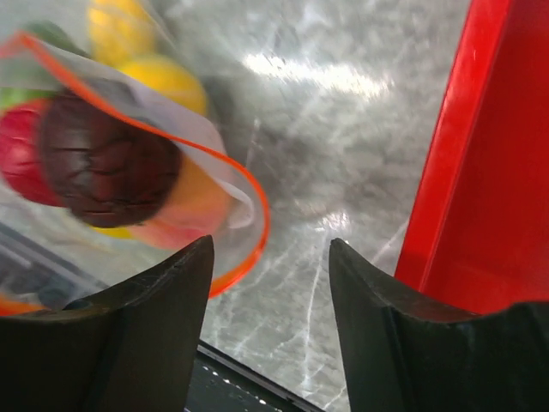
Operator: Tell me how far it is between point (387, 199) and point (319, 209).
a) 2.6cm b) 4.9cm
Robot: b
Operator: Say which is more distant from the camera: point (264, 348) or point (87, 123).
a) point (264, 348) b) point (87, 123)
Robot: a
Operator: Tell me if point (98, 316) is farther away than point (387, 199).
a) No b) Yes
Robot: a
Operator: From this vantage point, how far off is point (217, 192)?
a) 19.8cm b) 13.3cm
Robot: a
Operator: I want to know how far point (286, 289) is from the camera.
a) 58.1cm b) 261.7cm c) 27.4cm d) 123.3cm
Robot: c
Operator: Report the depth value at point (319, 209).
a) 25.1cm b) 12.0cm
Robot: a
